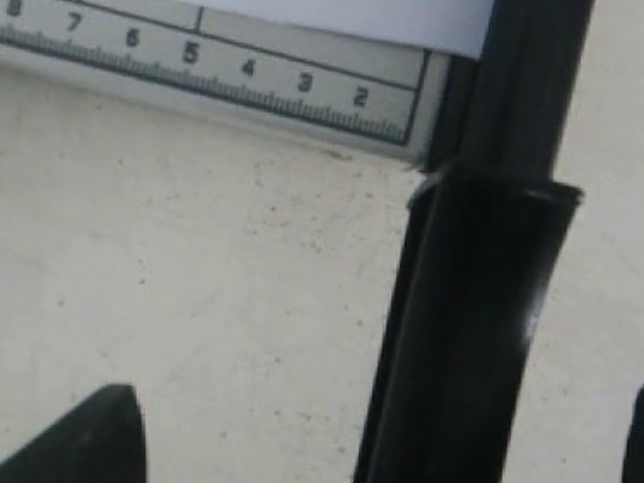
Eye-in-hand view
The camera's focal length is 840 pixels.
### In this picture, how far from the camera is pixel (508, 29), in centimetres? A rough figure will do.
12 centimetres

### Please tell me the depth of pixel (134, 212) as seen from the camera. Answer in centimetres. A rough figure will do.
19 centimetres

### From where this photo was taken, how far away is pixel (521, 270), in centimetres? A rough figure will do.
11 centimetres

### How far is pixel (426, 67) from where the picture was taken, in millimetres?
145 millimetres

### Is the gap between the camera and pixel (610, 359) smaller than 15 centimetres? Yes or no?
No

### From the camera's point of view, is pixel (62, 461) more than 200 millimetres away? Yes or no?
No

